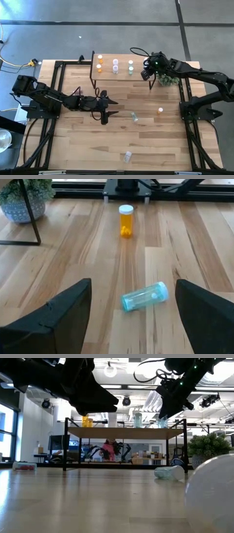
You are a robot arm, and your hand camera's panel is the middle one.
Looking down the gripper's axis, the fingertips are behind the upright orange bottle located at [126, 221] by 288 millimeters.
